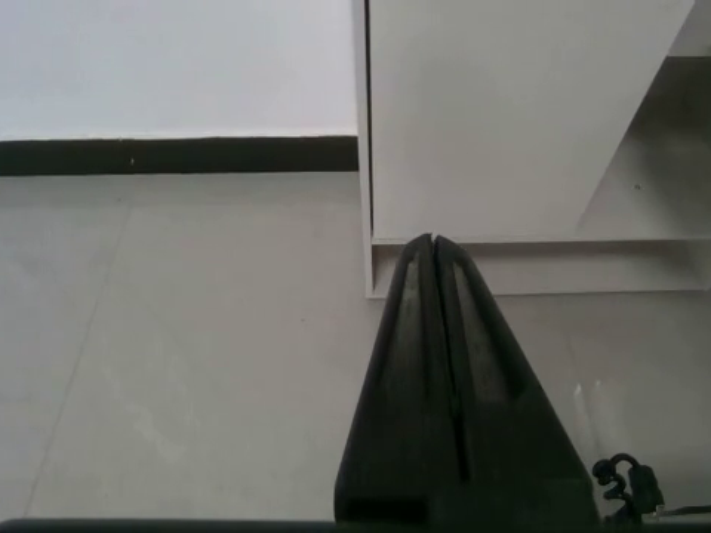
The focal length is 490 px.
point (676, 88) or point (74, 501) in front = point (74, 501)
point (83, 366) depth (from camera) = 59 cm
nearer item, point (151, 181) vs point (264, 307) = point (264, 307)
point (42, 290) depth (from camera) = 65 cm
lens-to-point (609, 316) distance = 61 cm
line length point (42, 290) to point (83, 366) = 13 cm
